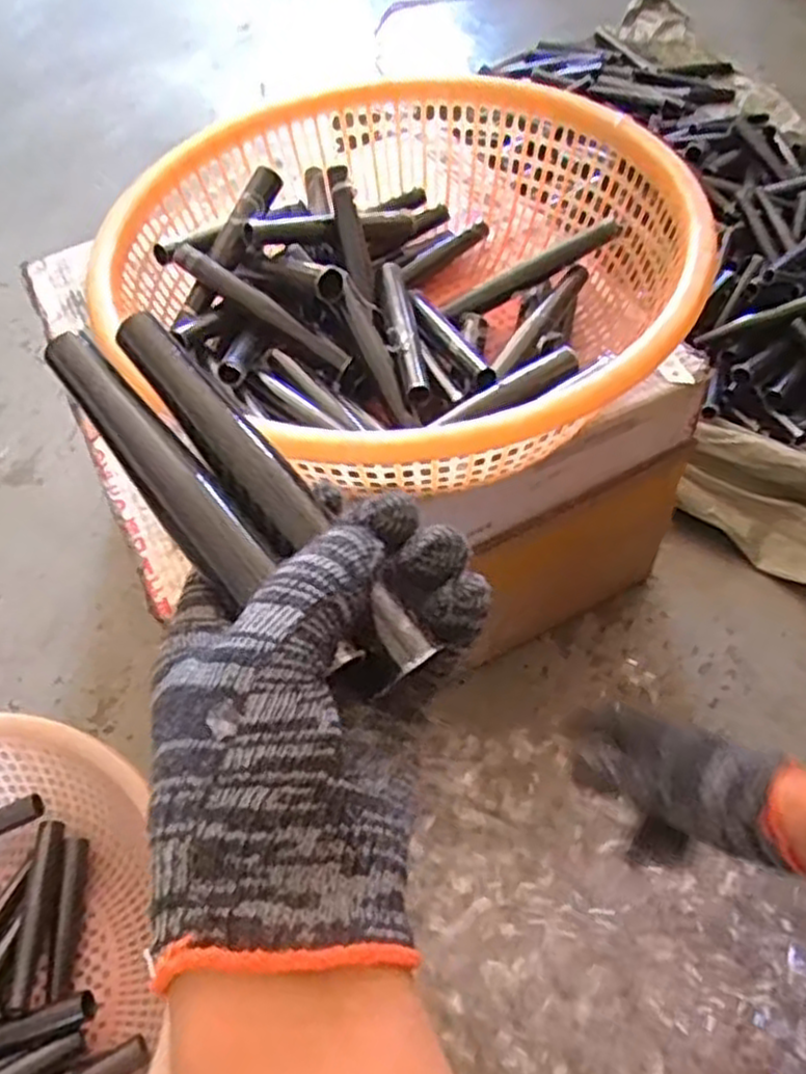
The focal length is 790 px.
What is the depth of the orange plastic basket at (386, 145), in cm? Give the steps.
Opposite edges: (84, 278), (715, 278)
True size ≈ 46.6 cm
Size in the image = 715 - 84 = 631 px
Distance from the camera = focal length × true size / size in the image = 790 × 46.6 / 631 = 58.3 cm
